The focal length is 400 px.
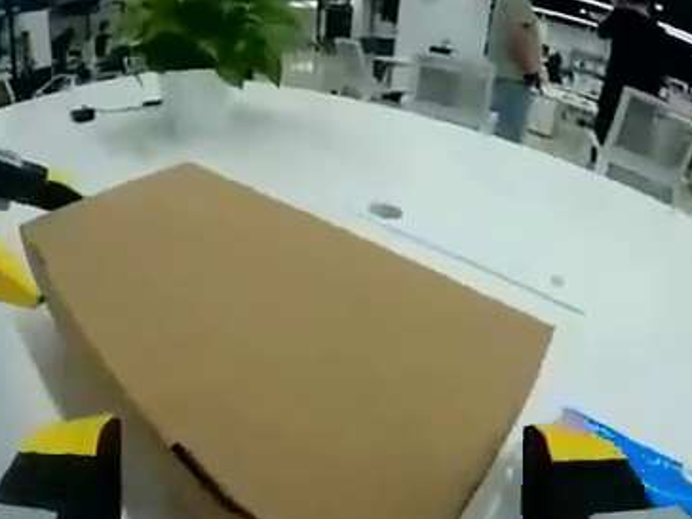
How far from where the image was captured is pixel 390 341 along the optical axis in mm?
160

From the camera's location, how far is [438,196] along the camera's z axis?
533 millimetres

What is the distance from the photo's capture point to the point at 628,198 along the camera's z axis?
677 mm

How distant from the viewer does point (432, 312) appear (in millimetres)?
178

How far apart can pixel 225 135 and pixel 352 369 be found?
0.656 m

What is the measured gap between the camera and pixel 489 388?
0.463ft

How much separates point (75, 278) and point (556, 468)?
211 millimetres

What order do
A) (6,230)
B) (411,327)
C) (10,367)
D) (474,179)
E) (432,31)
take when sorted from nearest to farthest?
(411,327) → (10,367) → (6,230) → (474,179) → (432,31)

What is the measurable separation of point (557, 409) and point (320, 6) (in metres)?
6.643

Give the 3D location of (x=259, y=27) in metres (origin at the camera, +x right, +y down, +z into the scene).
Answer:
(-0.142, -0.402, 0.599)

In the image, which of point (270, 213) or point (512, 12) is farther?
point (512, 12)

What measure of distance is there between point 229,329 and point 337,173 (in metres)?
0.442

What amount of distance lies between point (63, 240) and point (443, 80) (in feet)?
7.978

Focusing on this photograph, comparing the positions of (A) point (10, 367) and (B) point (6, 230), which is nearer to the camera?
(A) point (10, 367)

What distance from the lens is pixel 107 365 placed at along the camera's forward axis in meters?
0.129

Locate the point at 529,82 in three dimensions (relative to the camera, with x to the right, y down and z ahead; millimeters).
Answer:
(1197, -1109, 2196)

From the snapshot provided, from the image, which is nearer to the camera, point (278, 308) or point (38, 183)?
point (278, 308)

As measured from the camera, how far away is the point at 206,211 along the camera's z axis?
23.7 cm

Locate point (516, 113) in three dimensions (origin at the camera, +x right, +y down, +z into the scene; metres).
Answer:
(1.134, -0.943, 2.343)

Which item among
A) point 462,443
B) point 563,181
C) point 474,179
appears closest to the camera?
point 462,443

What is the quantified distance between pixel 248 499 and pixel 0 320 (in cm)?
29.7

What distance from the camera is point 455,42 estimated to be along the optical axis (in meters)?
4.790

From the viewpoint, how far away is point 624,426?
225 millimetres
